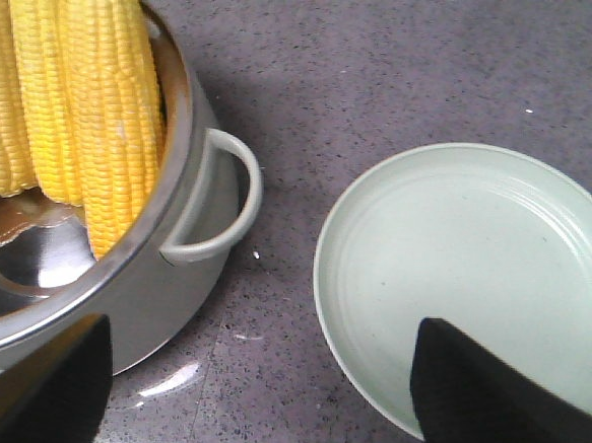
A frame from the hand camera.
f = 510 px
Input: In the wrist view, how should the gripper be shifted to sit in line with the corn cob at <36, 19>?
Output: Left: 5 inches / up: 3 inches.
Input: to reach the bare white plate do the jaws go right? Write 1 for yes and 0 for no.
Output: 1
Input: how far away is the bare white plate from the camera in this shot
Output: Approx. 13 inches.
